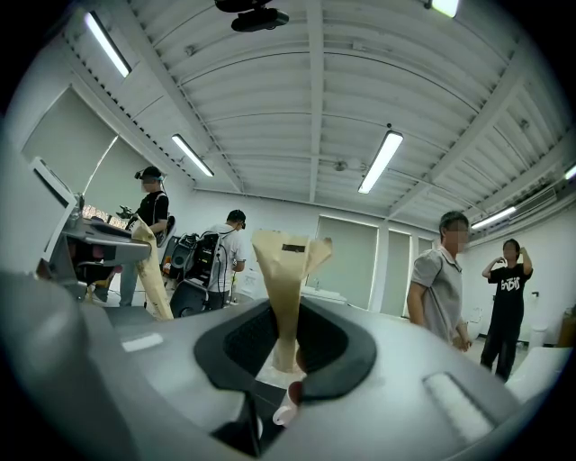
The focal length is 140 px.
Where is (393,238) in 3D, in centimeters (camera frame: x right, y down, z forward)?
(260.0, 21.5, 289.2)

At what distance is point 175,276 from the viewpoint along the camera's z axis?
7.240ft

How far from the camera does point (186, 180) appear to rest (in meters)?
3.43

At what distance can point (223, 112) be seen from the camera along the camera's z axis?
1.47m

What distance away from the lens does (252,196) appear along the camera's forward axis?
348.3 cm

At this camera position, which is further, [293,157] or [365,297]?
[365,297]

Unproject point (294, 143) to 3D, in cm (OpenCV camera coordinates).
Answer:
(8.6, -130.4, 186.1)

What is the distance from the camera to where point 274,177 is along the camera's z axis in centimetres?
282.2

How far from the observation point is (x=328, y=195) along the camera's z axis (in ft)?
9.73

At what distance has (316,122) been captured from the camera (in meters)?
1.29

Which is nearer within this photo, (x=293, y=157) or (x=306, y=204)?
(x=293, y=157)

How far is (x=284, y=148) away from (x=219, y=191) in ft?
8.07

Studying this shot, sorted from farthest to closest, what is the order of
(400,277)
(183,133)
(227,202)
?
(227,202)
(400,277)
(183,133)

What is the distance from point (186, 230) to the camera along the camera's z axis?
3.37m

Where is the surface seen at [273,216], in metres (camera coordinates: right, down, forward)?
(-0.387, -0.315, 3.266)

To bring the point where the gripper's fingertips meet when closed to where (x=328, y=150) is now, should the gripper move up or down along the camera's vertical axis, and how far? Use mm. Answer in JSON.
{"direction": "up", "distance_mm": 1234}

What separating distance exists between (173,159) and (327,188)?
13.243 ft

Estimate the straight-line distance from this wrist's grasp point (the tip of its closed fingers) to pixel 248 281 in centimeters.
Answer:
284.8

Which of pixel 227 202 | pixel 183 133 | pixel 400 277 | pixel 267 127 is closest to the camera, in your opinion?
pixel 267 127

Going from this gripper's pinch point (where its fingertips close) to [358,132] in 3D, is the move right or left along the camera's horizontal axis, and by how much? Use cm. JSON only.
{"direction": "right", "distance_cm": 88.9}

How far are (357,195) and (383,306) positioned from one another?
2593mm

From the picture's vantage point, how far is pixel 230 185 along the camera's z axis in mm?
3526

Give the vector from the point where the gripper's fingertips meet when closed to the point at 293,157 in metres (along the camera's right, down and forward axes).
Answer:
(0.087, -1.281, 2.037)

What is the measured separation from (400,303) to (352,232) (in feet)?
7.05

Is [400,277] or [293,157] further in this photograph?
[400,277]

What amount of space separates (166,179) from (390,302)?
6433mm

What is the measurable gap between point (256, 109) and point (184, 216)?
365.9cm
